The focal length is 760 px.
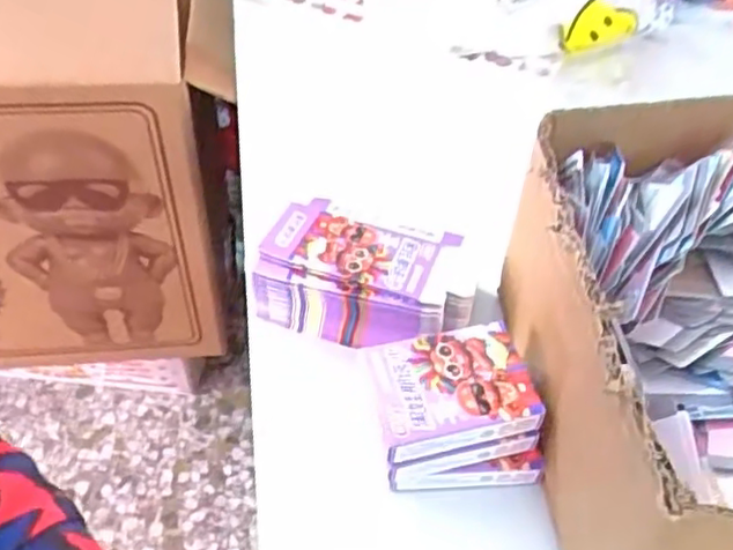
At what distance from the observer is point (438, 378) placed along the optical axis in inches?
16.98

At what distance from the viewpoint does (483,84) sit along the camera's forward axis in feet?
2.502

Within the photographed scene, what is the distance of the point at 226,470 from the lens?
1.151 metres

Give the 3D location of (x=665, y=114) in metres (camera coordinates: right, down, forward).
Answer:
(0.184, -0.099, 0.468)

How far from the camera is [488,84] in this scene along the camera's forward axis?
76.2cm

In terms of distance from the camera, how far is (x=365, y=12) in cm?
75.5

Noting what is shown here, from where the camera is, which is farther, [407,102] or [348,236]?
[407,102]

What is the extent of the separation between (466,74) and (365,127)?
0.158 meters

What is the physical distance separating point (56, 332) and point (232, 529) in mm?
374

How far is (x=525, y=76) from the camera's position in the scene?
75.1 cm

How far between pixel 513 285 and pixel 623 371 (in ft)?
0.609

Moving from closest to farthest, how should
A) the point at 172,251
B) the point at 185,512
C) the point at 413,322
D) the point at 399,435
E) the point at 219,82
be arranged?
the point at 399,435 < the point at 413,322 < the point at 219,82 < the point at 172,251 < the point at 185,512

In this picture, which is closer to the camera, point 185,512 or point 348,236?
point 348,236

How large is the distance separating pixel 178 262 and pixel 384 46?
37.8 cm

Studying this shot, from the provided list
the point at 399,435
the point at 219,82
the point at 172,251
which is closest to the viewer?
the point at 399,435

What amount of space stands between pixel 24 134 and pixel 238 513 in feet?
2.009

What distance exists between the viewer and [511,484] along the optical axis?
454 millimetres

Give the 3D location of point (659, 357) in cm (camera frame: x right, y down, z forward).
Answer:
(16.3, 4.6, 42.2)

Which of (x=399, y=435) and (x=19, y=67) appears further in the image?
(x=19, y=67)

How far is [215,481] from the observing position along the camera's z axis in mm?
1141

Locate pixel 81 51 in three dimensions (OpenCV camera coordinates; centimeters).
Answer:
(-28.9, -22.7, 77.1)

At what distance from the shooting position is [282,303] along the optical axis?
516 mm

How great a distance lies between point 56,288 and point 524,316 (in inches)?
26.65
